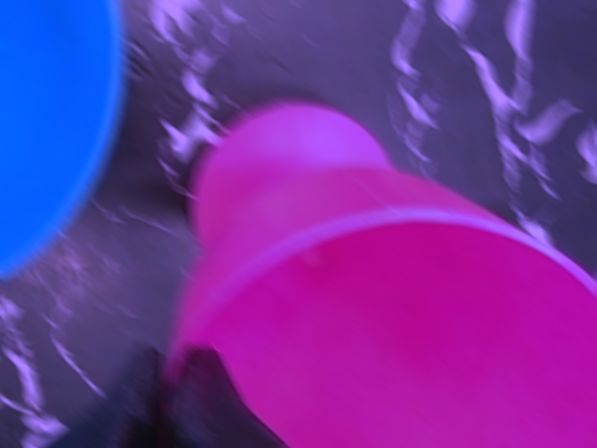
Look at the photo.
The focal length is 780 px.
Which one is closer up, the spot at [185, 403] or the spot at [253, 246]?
the spot at [185, 403]
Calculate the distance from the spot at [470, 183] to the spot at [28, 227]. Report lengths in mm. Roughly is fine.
223 mm
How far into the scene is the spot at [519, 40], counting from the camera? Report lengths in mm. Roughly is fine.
314 mm
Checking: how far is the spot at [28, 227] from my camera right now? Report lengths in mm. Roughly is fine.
134 mm
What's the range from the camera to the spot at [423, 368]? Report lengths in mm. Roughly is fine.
189 mm
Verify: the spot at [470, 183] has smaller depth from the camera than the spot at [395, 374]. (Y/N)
N
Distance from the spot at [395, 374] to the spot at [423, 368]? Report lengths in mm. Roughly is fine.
7 mm
